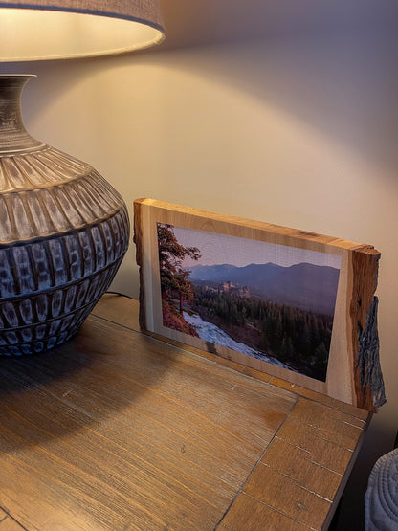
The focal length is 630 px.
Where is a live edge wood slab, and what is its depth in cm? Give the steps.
Location: (279, 251)
Opposite edges: (134, 228), (377, 346)
Span in the image = √((377 - 134)² + (346 - 228)²) = 270 px
Actual span ≈ 34.0 cm
Depth = focal length · actual span / span in the image = 630 · 34.0 / 270 = 79.3 cm
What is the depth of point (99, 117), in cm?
110.0
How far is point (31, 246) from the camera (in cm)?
75.5
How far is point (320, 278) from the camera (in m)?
0.770
